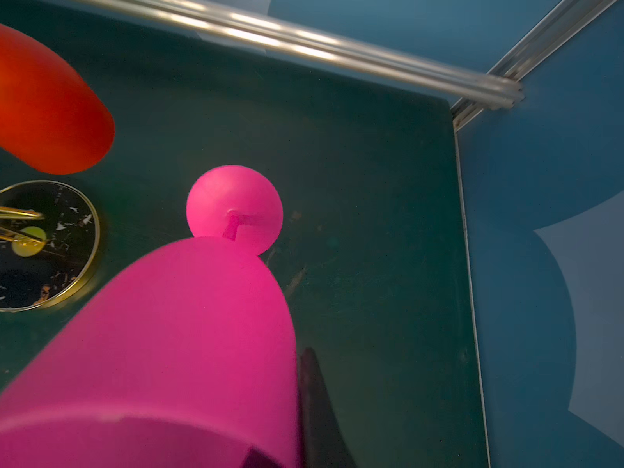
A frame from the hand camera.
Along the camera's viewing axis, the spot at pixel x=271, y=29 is 39cm out.
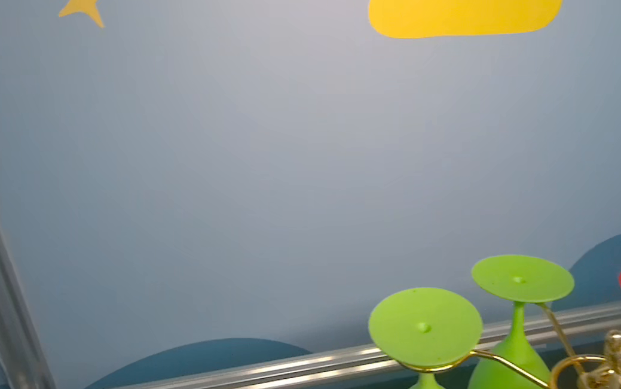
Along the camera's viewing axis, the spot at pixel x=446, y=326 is 25cm out.
